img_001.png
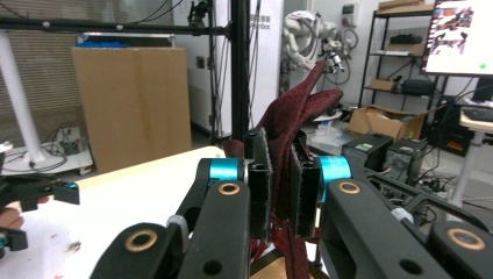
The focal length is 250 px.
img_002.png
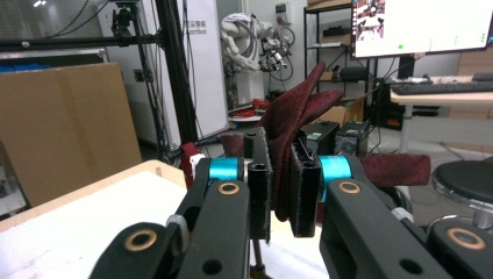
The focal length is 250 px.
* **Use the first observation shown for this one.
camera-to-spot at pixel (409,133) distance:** 2.21 metres
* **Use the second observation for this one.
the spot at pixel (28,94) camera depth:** 1.48 metres
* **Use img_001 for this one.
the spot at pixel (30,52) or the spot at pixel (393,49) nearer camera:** the spot at pixel (30,52)
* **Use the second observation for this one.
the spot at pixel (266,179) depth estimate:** 0.08 metres
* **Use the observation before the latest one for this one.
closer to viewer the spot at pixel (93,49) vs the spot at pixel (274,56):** the spot at pixel (93,49)
